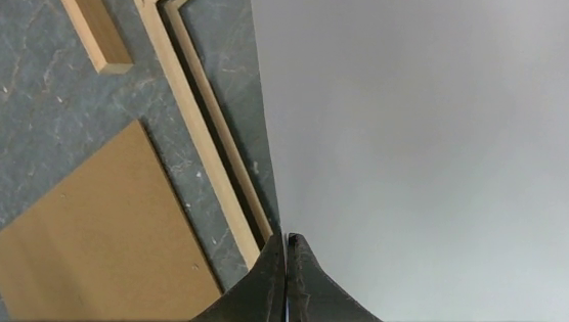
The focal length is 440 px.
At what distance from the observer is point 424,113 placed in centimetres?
22.3

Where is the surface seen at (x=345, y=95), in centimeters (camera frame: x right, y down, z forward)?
(3.3, -3.5, 24.1)

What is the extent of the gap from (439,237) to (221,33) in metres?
0.178

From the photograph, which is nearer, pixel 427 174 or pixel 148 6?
pixel 427 174

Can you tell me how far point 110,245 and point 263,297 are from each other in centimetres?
31.9

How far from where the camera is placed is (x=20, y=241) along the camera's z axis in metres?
0.441

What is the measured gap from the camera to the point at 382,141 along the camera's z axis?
23.4 cm

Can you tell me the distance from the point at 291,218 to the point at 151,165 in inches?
4.85

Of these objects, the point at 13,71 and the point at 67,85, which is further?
the point at 13,71

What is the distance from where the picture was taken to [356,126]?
0.240m

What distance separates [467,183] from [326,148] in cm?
7.6

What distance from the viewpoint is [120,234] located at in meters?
0.360

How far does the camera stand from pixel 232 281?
308 mm

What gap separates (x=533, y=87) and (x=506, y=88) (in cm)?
1.1

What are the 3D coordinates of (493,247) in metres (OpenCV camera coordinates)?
(0.104, 0.043, 0.214)

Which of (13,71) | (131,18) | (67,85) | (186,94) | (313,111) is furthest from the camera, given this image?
(13,71)

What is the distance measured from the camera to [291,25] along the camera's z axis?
0.252 metres

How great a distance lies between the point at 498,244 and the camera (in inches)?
8.37

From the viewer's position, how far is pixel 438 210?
0.224 m

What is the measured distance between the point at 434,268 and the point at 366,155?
69 mm

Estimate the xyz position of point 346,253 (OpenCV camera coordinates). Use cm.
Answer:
(3.5, 5.3, 24.8)

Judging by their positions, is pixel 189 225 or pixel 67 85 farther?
pixel 67 85

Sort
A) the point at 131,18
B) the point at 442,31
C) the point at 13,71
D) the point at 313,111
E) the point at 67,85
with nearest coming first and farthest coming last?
the point at 442,31 < the point at 313,111 < the point at 131,18 < the point at 67,85 < the point at 13,71
